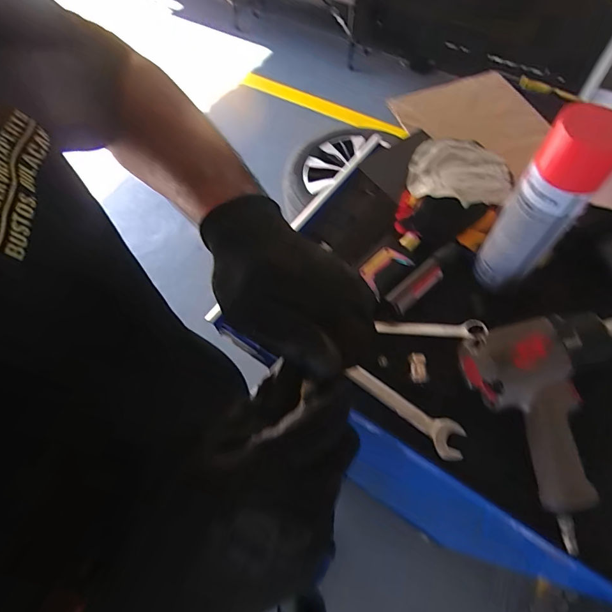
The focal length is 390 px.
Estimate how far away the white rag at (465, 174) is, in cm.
59.8
